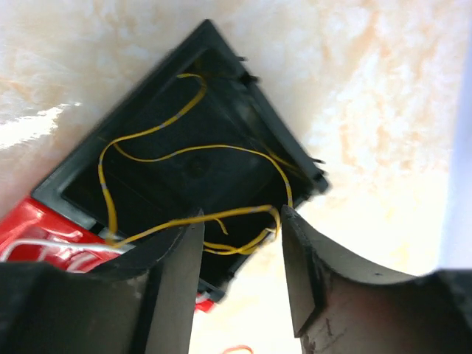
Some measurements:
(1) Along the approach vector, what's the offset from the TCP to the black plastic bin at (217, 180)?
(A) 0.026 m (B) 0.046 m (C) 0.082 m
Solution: C
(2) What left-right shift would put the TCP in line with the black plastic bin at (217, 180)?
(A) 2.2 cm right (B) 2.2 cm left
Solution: B
